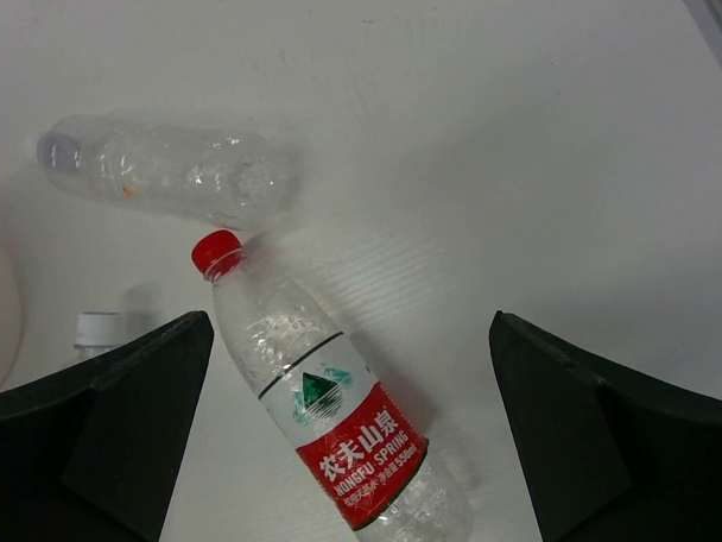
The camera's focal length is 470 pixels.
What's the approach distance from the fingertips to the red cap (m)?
In the gripper's forward direction, the gap from the tips to the red cap measures 0.116 m.

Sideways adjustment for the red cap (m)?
The arm's lateral step to align the jaws with the red cap is 0.081 m left.

